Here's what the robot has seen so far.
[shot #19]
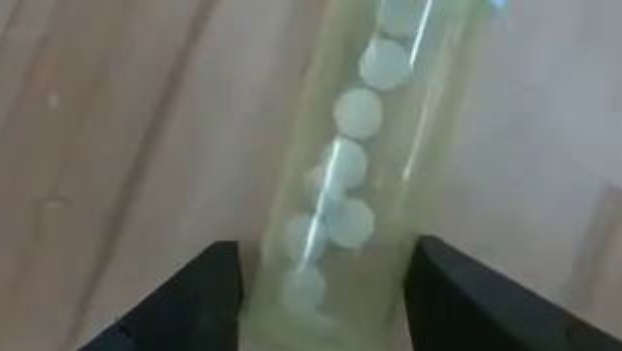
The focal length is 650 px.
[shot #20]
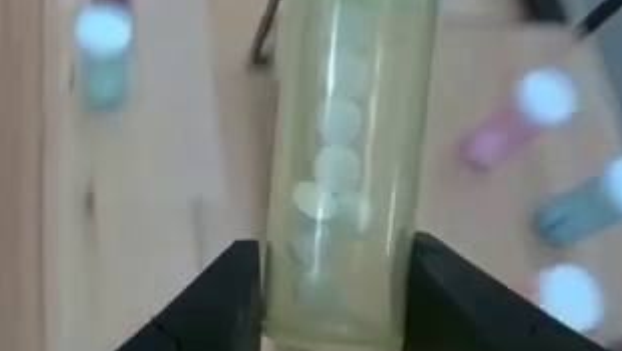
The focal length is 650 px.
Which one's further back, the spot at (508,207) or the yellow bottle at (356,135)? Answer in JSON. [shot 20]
{"result": "spot at (508,207)"}
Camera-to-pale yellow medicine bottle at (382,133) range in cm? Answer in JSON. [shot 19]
{"result_cm": 9.8}
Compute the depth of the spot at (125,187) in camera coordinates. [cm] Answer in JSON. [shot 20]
{"result_cm": 34.2}
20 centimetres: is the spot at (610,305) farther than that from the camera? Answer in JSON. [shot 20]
{"result": true}
